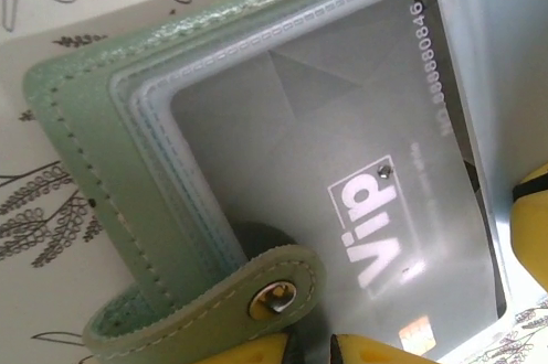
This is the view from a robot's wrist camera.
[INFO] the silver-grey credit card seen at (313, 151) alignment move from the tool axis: 0.0 cm left, 4.4 cm up.
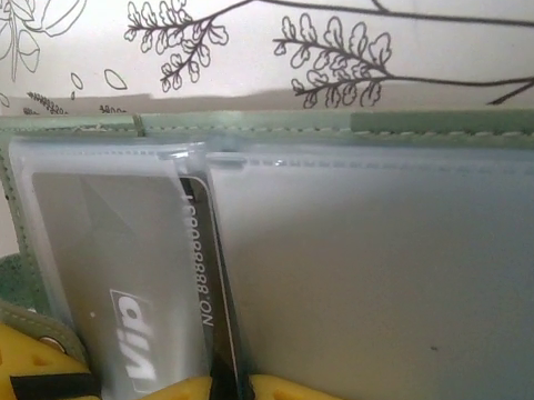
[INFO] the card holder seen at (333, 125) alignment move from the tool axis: 1.6 cm right, 5.8 cm up.
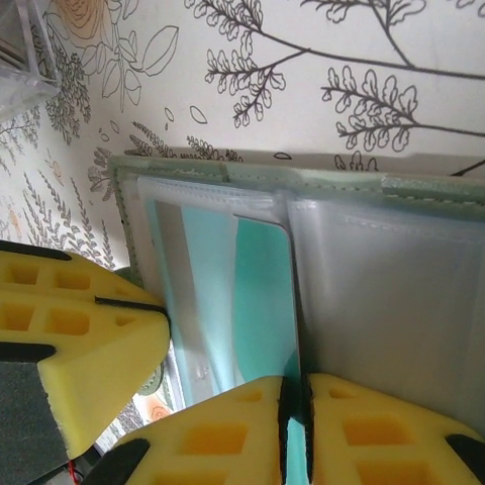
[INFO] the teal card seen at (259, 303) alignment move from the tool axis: 0.8 cm left, 1.9 cm up.
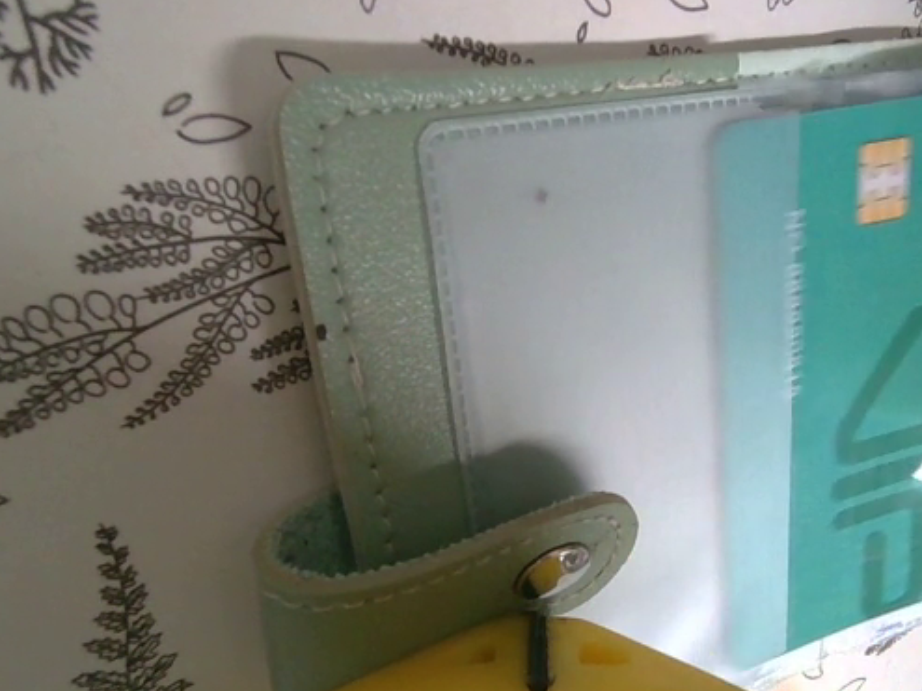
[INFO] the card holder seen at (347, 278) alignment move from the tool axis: 1.9 cm left, 5.1 cm up.
